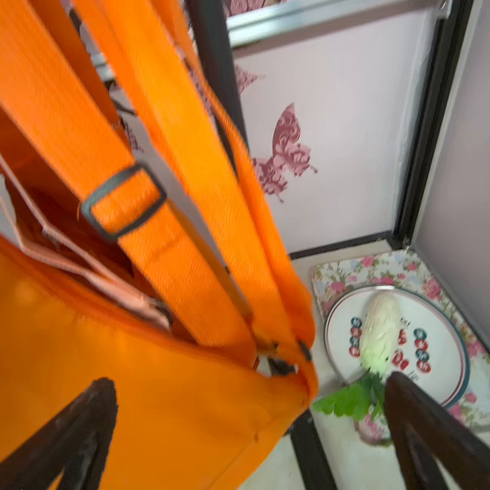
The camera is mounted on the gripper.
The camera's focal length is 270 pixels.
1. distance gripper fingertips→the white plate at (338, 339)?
425 mm from the fingertips.
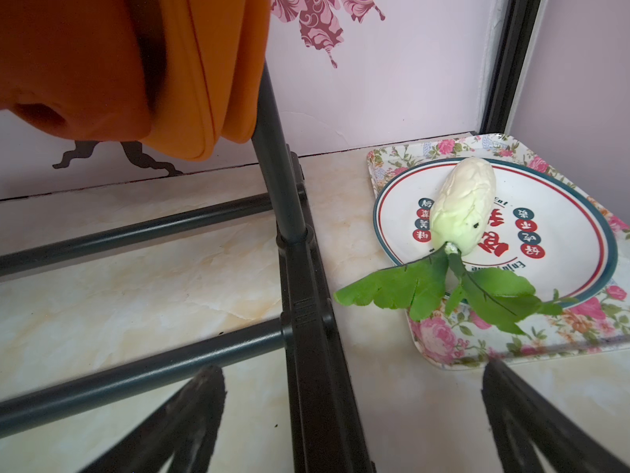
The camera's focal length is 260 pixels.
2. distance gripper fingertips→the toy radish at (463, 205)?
182 mm from the fingertips.
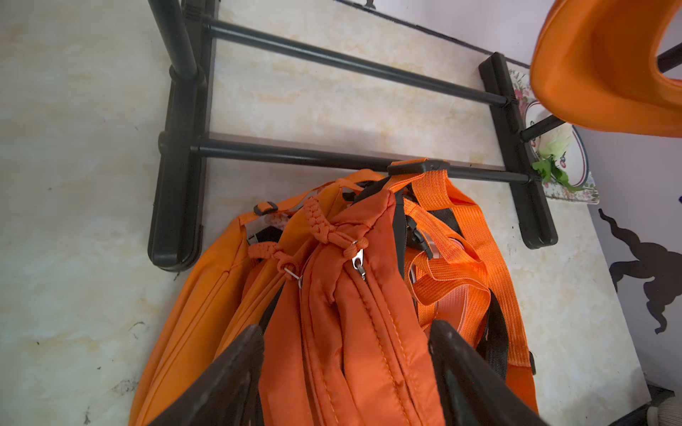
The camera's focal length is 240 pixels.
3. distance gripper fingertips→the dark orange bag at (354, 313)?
50 mm from the fingertips.
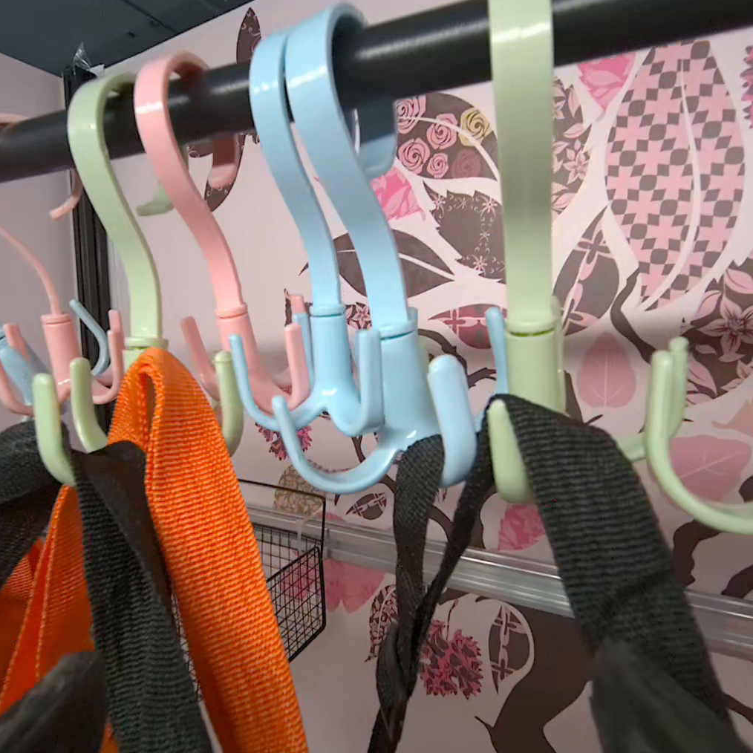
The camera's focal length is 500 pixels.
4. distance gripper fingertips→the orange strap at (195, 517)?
75 mm from the fingertips.
